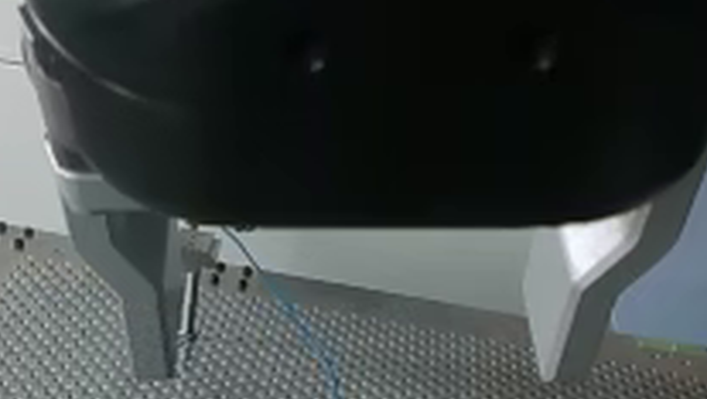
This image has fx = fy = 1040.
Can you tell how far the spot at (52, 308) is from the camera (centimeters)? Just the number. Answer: 97.0
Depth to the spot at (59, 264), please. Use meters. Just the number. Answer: 1.047
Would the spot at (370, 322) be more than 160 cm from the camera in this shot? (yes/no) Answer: no
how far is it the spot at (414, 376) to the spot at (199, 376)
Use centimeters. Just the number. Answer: 20.1
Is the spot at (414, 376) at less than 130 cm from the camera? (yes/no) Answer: yes
